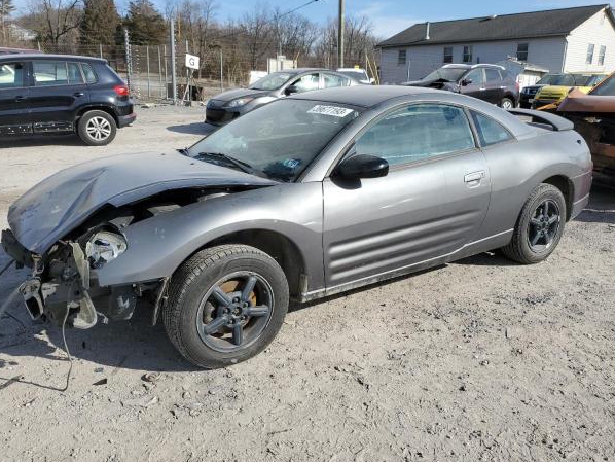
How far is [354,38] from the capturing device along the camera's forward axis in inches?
2559

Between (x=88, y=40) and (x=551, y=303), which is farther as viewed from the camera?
(x=88, y=40)

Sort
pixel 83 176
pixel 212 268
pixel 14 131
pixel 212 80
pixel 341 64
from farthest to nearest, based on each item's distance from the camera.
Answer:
pixel 212 80 > pixel 341 64 > pixel 14 131 > pixel 83 176 > pixel 212 268

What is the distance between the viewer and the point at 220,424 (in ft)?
8.48

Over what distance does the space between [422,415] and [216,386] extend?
42.9 inches

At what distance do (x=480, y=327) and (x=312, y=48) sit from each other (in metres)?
61.1

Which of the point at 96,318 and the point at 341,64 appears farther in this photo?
the point at 341,64

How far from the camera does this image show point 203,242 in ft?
9.20

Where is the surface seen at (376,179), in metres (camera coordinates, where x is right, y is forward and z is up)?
(0.45, 3.46, 0.33)

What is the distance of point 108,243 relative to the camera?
2710 millimetres

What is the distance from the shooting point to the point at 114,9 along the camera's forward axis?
48.4 m

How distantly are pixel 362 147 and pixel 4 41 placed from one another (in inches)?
1522

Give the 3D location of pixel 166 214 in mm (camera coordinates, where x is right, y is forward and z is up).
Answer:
(-764, 2871, 89)

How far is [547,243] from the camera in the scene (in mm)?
4724

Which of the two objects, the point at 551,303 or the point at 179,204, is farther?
the point at 551,303

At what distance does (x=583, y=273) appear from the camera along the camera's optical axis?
4.58 metres

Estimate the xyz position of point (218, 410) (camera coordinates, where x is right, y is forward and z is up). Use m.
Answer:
(-0.45, 2.69, -0.90)

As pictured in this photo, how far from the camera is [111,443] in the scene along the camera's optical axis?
243cm

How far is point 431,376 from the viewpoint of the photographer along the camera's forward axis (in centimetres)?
302

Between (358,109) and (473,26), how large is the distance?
4304 cm

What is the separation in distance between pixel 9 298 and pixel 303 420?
5.41 feet

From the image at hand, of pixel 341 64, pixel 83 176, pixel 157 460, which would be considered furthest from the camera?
pixel 341 64

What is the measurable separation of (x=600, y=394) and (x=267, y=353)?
6.07 feet
